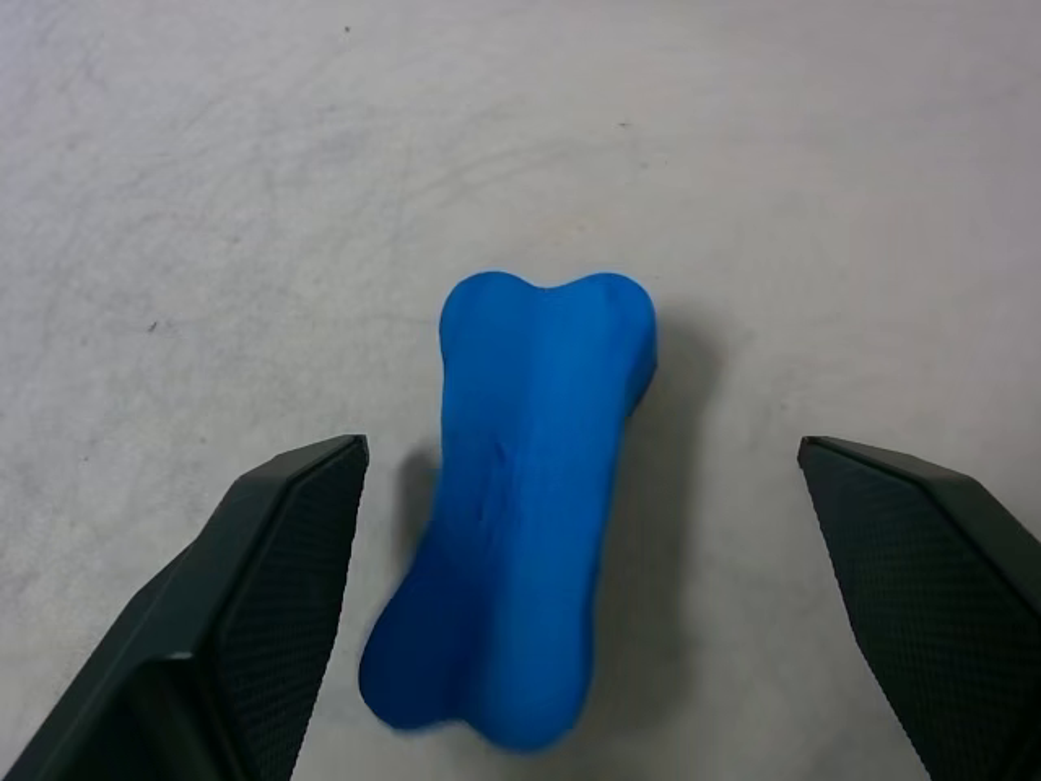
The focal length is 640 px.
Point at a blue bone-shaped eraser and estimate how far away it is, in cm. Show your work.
Location: (529, 506)
Opposite edges: (465, 721), (555, 286)
Apparent size = √((555 − 465)² + (721 − 286)²) = 444 px
Physical size ≈ 6.8 cm
Distance from the camera = focal length × physical size ÷ apparent size = 640 × 6.8 ÷ 444 = 9.8 cm
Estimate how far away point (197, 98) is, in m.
0.165
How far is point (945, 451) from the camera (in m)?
0.107
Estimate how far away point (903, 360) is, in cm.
11.5
